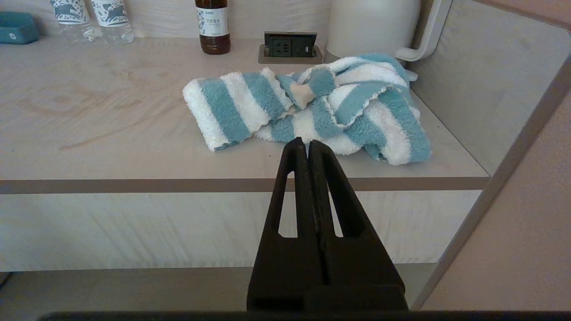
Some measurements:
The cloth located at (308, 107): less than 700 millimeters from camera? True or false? true
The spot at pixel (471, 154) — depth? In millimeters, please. 379
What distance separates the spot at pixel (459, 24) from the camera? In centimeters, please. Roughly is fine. 39
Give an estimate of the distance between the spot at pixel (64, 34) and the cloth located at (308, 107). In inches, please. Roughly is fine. 26
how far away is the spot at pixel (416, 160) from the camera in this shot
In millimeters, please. 345
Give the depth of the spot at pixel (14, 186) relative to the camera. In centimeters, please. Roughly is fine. 33
